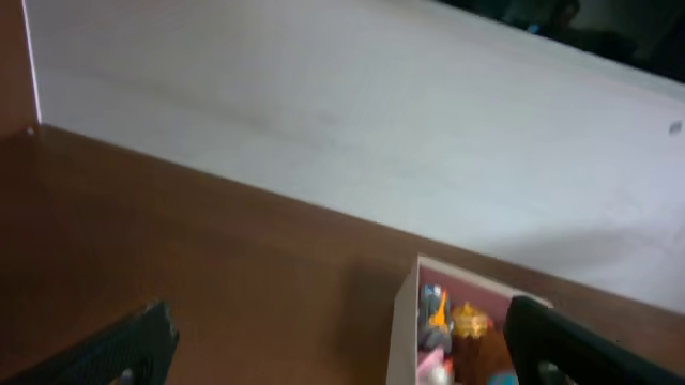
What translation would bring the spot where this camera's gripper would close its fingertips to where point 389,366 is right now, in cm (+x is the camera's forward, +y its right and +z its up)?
(32.4, 5.6, -17.6)

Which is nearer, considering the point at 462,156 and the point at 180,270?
the point at 180,270

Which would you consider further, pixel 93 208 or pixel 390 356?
pixel 93 208

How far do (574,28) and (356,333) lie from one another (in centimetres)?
54.5

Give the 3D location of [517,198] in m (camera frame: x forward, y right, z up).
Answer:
(0.637, 0.319, -0.009)

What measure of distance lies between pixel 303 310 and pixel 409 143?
326 millimetres

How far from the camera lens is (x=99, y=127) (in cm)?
63.7

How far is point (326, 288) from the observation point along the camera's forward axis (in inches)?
19.81

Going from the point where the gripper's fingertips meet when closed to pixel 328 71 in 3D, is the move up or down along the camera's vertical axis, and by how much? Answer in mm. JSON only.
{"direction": "up", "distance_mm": 229}

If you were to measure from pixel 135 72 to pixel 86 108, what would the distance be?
0.426 feet

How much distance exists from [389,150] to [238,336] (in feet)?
1.242

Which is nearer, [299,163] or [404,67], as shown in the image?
[404,67]

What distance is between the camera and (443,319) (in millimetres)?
408

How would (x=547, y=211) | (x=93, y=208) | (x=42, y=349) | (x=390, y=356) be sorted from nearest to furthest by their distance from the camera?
1. (x=42, y=349)
2. (x=390, y=356)
3. (x=93, y=208)
4. (x=547, y=211)

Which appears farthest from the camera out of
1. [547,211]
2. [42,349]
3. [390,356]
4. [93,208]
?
[547,211]

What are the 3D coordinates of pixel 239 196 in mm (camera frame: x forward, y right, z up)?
(629, -189, -5)

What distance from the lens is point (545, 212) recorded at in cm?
64.6

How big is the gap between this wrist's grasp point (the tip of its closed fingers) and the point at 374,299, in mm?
434

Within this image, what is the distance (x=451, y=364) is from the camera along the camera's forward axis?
15.29 inches

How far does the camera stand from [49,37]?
22.47 inches

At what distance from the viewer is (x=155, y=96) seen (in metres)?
0.600

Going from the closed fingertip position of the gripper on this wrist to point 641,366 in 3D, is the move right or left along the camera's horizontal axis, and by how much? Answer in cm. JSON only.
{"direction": "right", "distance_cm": 5.2}

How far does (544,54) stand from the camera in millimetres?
516

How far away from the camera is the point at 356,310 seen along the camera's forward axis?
1.589 ft

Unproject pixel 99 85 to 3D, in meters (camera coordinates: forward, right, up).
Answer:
(0.599, -0.427, 0.189)

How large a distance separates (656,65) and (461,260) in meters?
0.434

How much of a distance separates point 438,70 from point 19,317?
603 millimetres
